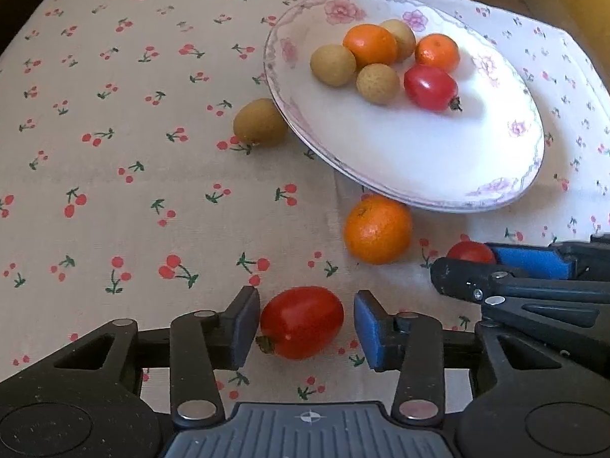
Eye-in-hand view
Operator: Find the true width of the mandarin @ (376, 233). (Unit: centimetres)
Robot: Roughly 3.2 cm.
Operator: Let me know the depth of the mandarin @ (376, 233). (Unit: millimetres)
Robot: I'd estimate 168 mm.
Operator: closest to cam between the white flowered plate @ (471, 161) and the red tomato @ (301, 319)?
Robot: Closer: the red tomato
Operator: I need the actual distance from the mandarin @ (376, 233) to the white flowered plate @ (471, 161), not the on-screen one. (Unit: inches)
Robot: They're about 3.8 in apart.
